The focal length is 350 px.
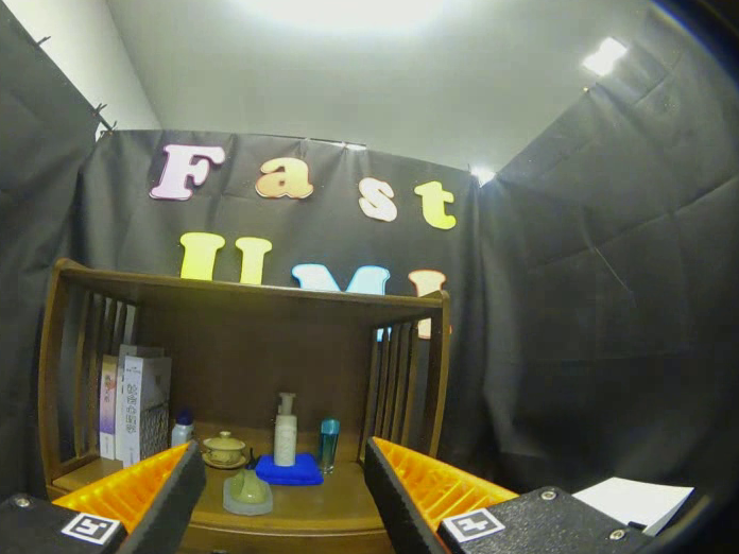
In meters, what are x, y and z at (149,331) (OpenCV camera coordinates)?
(-0.474, 0.136, 0.639)

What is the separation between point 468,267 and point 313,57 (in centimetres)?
193.8

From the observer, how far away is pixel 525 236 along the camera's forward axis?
1.292m

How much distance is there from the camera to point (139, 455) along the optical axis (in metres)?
0.396

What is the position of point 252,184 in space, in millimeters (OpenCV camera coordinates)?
(-441, -426, 1264)

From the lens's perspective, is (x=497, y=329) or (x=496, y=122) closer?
(x=497, y=329)

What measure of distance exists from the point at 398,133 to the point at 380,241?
1.956m

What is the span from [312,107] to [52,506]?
299.2 cm

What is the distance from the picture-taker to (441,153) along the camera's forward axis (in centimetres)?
303.2

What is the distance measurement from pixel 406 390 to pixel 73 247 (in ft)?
3.923

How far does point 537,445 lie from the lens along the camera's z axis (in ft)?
3.005

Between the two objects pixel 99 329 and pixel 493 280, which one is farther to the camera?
pixel 493 280

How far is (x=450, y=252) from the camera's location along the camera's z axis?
143.3cm

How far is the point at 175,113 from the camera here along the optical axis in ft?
7.872

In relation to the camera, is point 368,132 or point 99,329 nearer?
point 99,329

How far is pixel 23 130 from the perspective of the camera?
2.017 ft

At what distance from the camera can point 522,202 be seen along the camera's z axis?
134.8 centimetres
